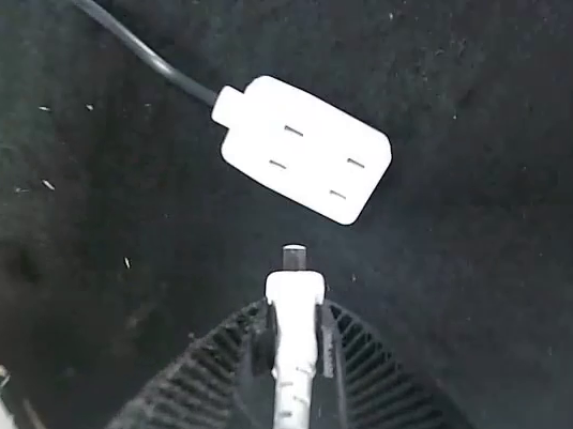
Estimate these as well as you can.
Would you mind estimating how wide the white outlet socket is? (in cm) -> 3.2
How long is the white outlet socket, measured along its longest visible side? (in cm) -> 5.7
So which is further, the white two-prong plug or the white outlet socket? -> white outlet socket
